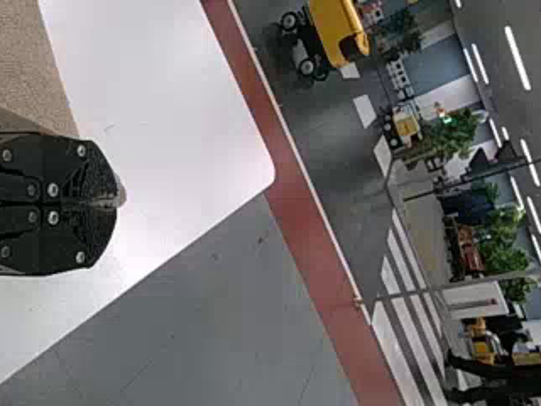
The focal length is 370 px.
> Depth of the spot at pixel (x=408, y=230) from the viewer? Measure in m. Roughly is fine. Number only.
6.74
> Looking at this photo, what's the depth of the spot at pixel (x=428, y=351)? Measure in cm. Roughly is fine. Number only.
526
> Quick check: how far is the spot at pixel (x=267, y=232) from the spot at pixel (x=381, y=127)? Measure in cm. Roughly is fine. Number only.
685
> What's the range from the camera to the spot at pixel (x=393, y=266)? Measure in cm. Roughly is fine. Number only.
504
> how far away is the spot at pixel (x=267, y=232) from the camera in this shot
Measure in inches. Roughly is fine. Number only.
89
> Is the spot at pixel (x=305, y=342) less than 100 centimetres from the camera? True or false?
False.
